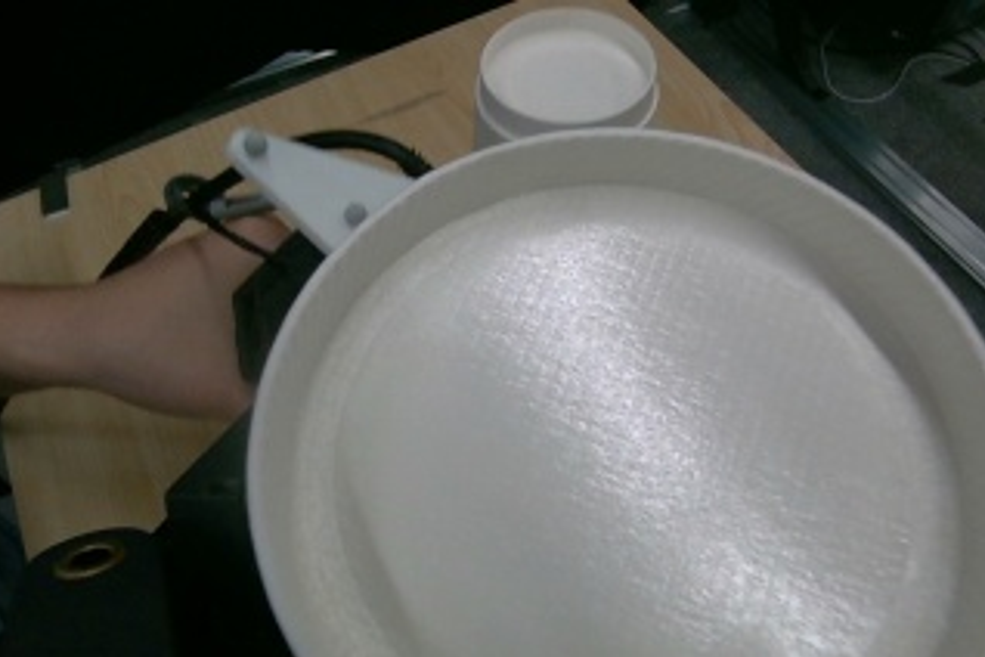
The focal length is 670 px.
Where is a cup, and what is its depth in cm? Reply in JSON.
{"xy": [568, 66], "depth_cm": 22.8}
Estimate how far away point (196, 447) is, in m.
0.432
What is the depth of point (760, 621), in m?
0.069
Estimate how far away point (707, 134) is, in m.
0.548
